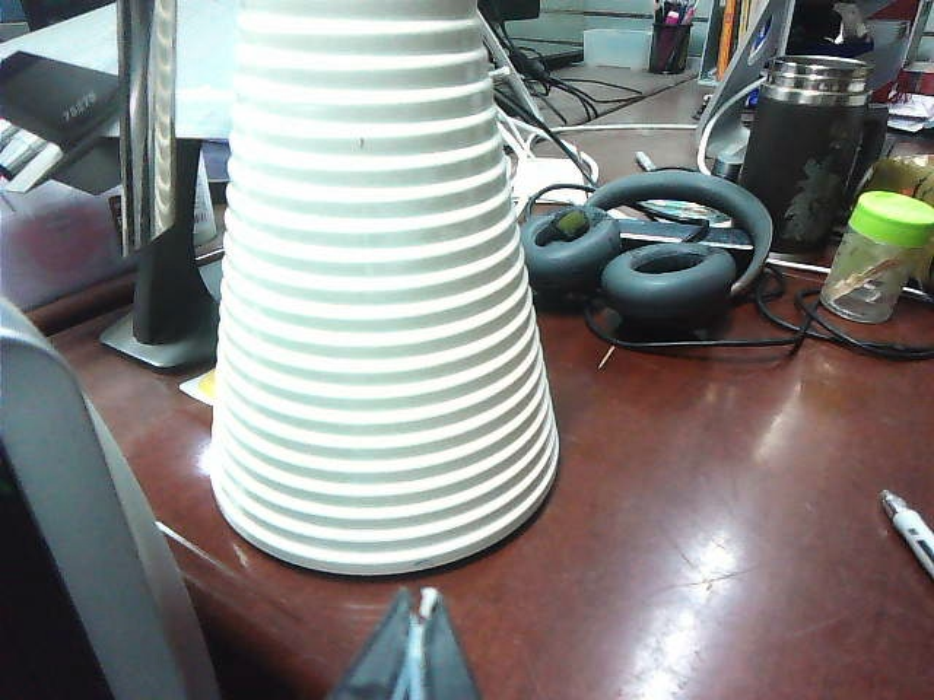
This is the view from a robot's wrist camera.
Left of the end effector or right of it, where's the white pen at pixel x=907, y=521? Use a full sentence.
To grasp the white pen at pixel x=907, y=521, the jaws have to slide right.
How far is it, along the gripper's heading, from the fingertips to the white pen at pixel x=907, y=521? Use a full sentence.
Measured along the approach axis, the fingertips are short of the white pen at pixel x=907, y=521 by 15.6 centimetres.
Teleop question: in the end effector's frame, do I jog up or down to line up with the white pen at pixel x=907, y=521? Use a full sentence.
In the gripper frame, pointing straight at the white pen at pixel x=907, y=521 requires the gripper to move down.
